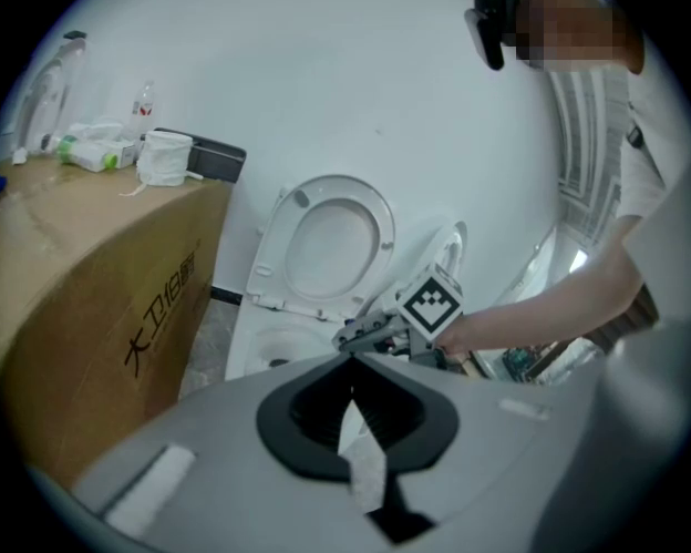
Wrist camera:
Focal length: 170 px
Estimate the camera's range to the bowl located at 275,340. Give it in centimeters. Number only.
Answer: 51.5
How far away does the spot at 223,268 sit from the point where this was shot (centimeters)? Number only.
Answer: 69.8
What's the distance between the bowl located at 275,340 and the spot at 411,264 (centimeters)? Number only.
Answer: 86.0
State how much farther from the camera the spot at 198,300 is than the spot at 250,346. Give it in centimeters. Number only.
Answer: 15.9
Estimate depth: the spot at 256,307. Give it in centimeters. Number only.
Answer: 45.5
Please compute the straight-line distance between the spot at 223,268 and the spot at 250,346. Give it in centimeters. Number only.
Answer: 50.3
